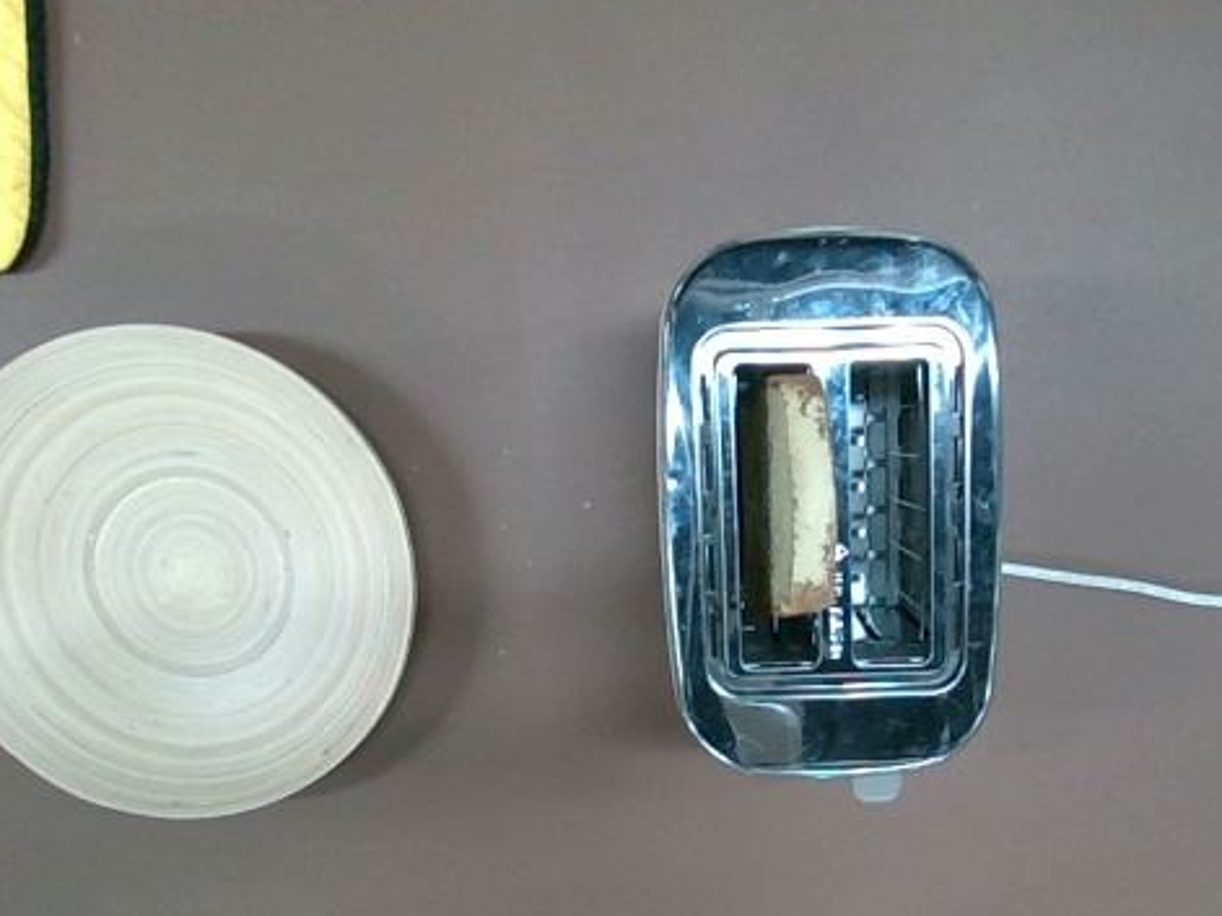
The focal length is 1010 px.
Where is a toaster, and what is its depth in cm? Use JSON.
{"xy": [828, 359], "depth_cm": 44.6}
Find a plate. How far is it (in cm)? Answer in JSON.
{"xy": [164, 572], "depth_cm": 63.0}
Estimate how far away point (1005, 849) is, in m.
0.668
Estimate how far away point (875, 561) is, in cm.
54.8
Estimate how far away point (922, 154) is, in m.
0.601
